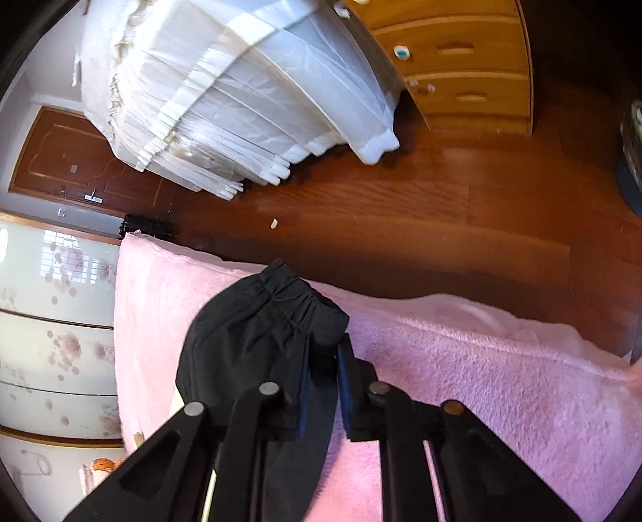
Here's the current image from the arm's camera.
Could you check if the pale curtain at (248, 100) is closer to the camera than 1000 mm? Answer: Yes.
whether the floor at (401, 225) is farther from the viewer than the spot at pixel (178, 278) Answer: Yes.
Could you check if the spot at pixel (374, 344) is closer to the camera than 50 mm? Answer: No.
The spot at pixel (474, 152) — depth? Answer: The spot at pixel (474, 152) sits about 539 mm away.
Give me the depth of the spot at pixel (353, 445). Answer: 107 mm, roughly.
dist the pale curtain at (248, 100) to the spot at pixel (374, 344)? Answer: I'd say 695 mm.
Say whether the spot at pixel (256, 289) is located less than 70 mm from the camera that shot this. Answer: No.
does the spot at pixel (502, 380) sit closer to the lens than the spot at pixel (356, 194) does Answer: Yes.
